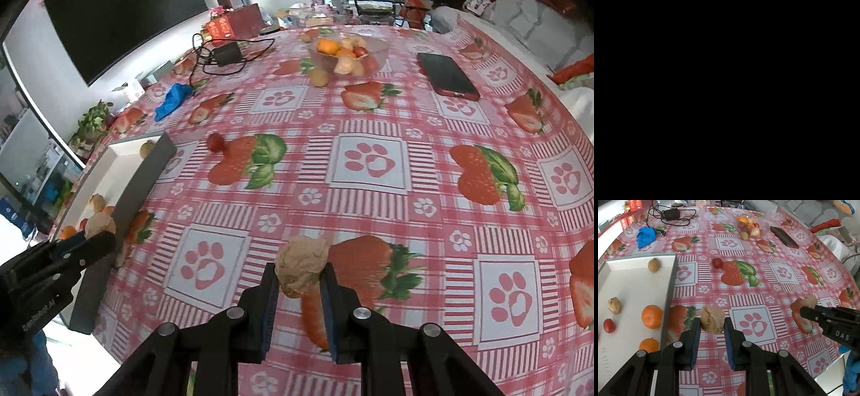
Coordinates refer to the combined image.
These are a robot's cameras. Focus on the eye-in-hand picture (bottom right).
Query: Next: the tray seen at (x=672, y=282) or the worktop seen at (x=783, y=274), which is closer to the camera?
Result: tray
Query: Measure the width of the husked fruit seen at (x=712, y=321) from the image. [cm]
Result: 2.2
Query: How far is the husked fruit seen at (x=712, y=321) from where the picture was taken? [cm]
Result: 10.5
